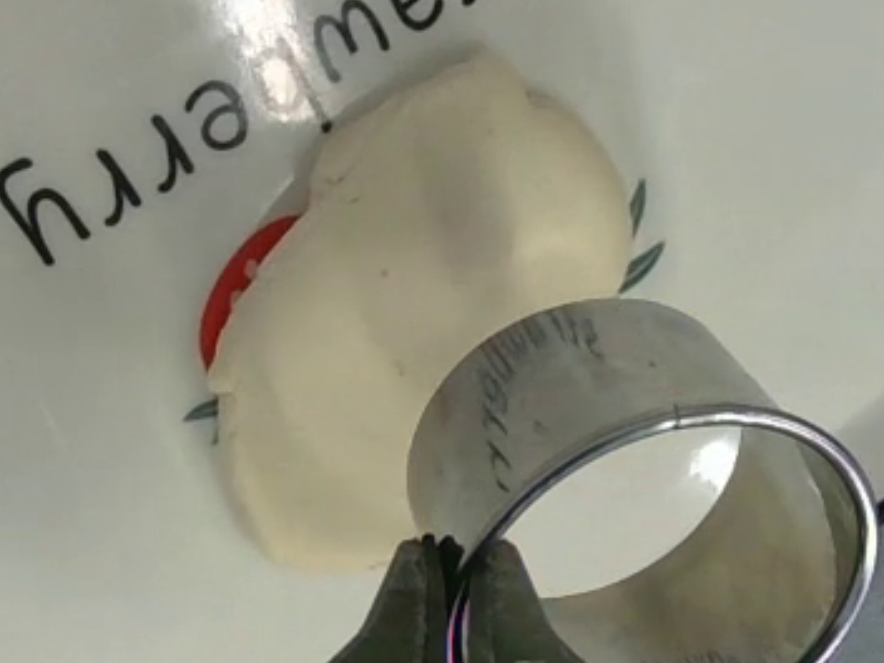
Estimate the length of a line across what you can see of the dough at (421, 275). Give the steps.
Real span ≈ 9.1 cm
Opposite edges: (236, 501), (559, 109)
Span in the image = √((559 - 236)² + (501 - 109)²) = 508 px
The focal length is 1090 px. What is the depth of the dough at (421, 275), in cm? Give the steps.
Distance = focal length × real span / span in the image = 1090 × 9.1 / 508 = 19.5 cm
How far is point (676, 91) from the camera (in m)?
0.21
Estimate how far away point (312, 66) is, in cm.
17.4
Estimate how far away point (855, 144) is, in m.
0.23
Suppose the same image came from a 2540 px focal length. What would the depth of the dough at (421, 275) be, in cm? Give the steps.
Distance = focal length × real span / span in the image = 2540 × 9.1 / 508 = 45.5 cm
